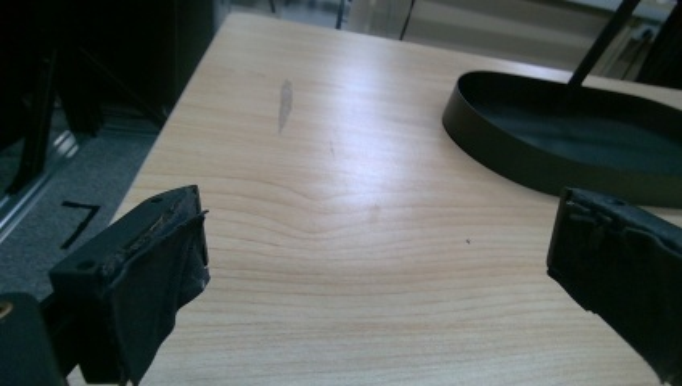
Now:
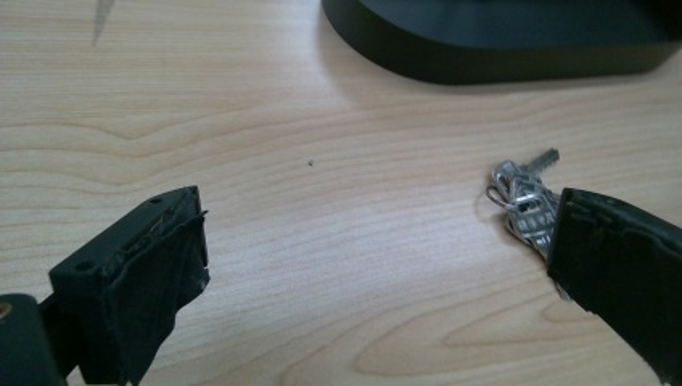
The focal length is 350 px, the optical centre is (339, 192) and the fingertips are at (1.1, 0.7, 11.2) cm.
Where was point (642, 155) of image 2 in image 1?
out of view
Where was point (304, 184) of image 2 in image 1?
[467, 257]
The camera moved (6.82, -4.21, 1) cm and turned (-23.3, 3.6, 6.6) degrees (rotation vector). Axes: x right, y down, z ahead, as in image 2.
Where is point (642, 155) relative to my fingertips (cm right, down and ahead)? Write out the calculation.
In image 1: out of view, so can't triangulate
Depth by eye ≈ 21.7 cm
Right of the camera ≈ 19.1 cm
Down from the camera ≈ -2.3 cm
From the fingertips = (right, down, depth) − fingertips = (19.1, -2.3, 21.7) − (1.1, 0.7, 11.2) = (18.0, -3.0, 10.5) cm
Is that point where the fingertips would close? no
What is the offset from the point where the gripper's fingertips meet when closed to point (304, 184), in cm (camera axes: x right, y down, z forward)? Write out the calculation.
In image 1: (467, 257)
Lens distortion: small
Corrected for the turn = (467, 257) rotated by (23.3, -3.6, -6.6) degrees = (443, 99)
Parallax in x = 443 − 304 = 139 px
Pixels from centre = 443 − 339 = 104 px
Depth = (focal length × move right − pixels from centre × move ahead) ÷ parallax = (350 × 6.82 − 104 × 1) ÷ 139 = (2387 − 104) ÷ 139 = 2283 ÷ 139 = 16.4 cm
Right of the camera = (x − centre x) × depth ÷ focal length = (304 − 339) × 16.4 ÷ 350 = -1.6 cm
Down from the camera = (y − centre y) × depth ÷ focal length = (184 − 192) × 16.4 ÷ 350 = -0.4 cm
From the fingertips = (right, down, depth) − fingertips = (-1.6, -0.4, 16.4) − (1.1, 0.7, 11.2) = (-2.7, -1.1, 5.2) cm
Is that point where the fingertips would close? no
